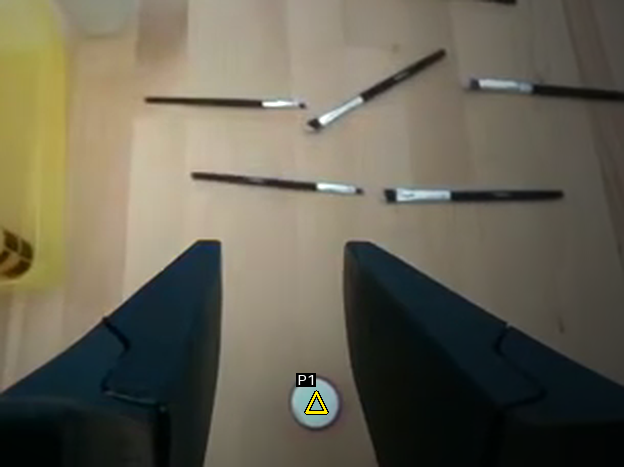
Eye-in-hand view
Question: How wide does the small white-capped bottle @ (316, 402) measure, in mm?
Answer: 30 mm

